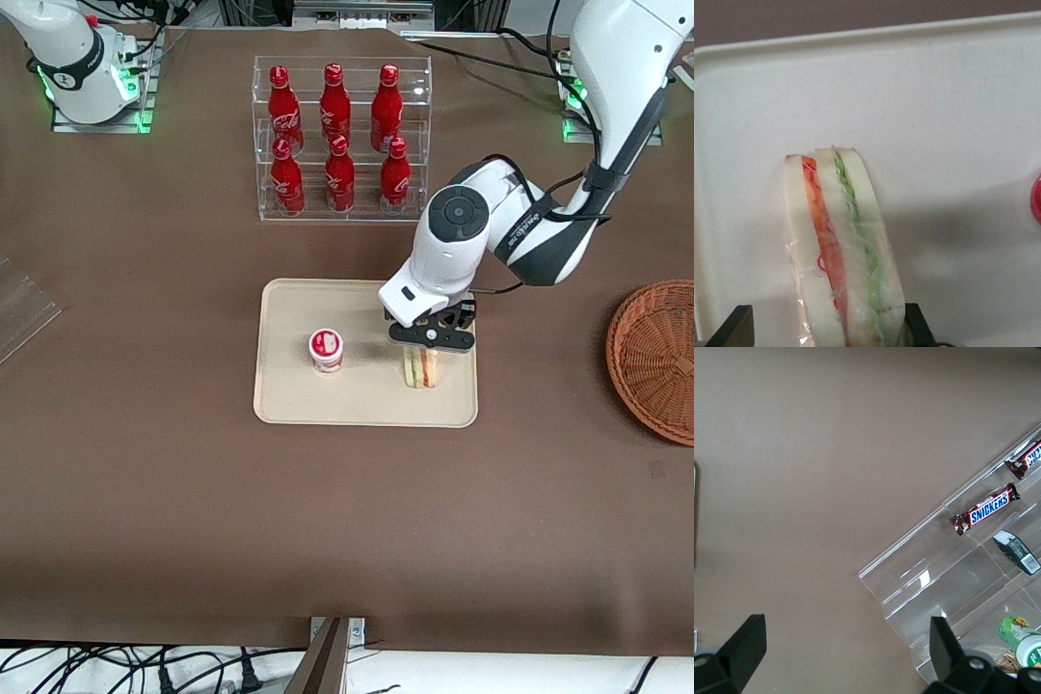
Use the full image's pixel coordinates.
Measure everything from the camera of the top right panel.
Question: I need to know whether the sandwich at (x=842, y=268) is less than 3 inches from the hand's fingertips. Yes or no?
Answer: yes

